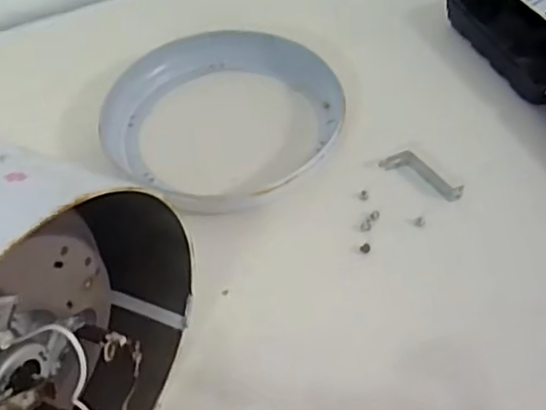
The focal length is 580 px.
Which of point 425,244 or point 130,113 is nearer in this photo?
point 425,244

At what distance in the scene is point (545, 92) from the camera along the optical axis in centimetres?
49.6

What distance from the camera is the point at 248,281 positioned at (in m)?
0.445

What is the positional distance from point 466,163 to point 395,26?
18.2cm

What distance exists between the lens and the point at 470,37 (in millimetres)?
574

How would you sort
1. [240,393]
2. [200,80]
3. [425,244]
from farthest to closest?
[200,80], [425,244], [240,393]

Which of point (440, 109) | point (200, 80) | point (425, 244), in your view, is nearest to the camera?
point (425, 244)

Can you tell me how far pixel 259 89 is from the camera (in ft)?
1.880

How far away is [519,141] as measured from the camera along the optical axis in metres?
0.499

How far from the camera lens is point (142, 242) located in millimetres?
404

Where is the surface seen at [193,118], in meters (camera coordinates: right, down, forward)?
(-0.070, -0.078, 0.562)

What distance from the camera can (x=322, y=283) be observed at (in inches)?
17.30

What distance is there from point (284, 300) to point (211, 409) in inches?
3.61

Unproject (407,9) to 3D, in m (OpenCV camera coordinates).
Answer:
(0.140, -0.204, 0.608)

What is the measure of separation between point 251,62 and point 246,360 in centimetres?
30.3

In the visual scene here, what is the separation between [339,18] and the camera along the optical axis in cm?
61.9

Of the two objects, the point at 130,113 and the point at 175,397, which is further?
the point at 130,113

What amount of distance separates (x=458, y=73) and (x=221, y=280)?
305mm

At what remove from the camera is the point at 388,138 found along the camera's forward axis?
527 mm

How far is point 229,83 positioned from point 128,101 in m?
0.092

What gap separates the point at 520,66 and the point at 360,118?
0.514ft

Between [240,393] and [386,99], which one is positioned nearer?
[240,393]

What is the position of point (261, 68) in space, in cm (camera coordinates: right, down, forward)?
(-0.9, -13.2, 58.8)
